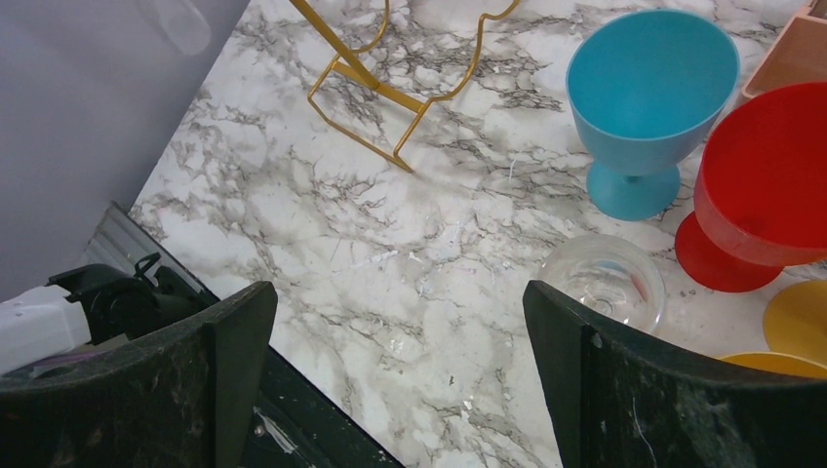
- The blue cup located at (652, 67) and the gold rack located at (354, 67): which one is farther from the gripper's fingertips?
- The gold rack
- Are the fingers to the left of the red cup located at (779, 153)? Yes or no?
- Yes
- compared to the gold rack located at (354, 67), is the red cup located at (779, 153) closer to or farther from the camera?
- Closer
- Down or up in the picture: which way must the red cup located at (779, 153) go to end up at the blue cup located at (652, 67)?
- Up
